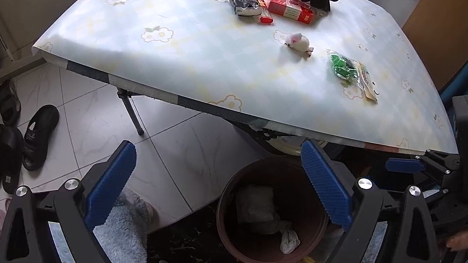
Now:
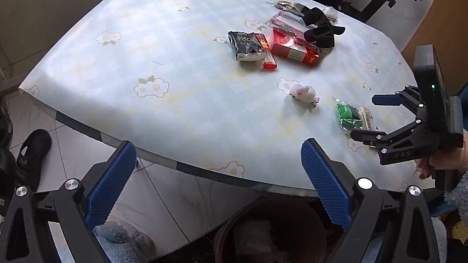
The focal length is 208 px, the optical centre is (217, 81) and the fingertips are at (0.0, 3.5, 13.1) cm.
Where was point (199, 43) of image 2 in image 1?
[201, 1]
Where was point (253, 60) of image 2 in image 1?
[251, 14]
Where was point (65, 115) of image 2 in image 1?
[75, 62]
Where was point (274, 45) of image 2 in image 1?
[270, 3]
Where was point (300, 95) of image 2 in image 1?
[294, 42]
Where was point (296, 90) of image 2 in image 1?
[290, 38]
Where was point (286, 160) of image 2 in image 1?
[281, 98]
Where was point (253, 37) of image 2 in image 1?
out of view
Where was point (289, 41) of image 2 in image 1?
[285, 1]
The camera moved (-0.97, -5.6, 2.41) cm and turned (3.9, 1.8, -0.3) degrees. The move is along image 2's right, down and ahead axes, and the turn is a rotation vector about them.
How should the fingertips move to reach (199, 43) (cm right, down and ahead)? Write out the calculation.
Match in image 1: (201, 1)
Lens distortion: too large to triangulate
Estimated depth ≈ 33.3 cm
Right of the camera ≈ -2.9 cm
Down from the camera ≈ -6.3 cm
Offset = (right, down, depth) − fingertips = (-2.9, -6.3, 33.3) − (0.0, 3.5, 13.1) = (-2.9, -9.8, 20.2) cm
Between the fingers? no
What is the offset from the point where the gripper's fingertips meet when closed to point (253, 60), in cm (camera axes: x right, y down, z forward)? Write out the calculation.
Match in image 1: (251, 14)
Lens distortion: too large to triangulate
Estimated depth ≈ 31.2 cm
Right of the camera ≈ 5.6 cm
Down from the camera ≈ -3.3 cm
Offset = (right, down, depth) − fingertips = (5.6, -3.3, 31.2) − (0.0, 3.5, 13.1) = (5.6, -6.8, 18.1) cm
Between the fingers? no
